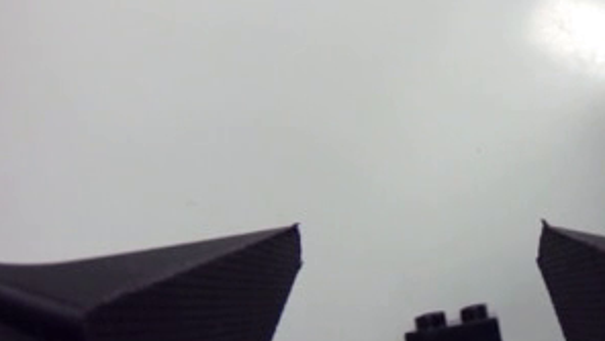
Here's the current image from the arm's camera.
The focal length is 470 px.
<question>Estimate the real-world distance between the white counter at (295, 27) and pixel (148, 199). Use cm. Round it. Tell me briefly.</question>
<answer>I'd say 12 centimeters.</answer>
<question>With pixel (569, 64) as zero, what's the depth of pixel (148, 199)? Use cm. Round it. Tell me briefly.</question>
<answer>The gap is 7 centimeters.</answer>
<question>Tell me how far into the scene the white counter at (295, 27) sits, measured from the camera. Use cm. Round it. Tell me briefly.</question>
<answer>Somewhere near 23 centimeters.</answer>
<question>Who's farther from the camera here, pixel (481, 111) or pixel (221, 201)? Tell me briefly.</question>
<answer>Pixel (221, 201) is further.</answer>
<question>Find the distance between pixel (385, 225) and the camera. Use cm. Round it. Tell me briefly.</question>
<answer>I'd estimate 19 centimeters.</answer>
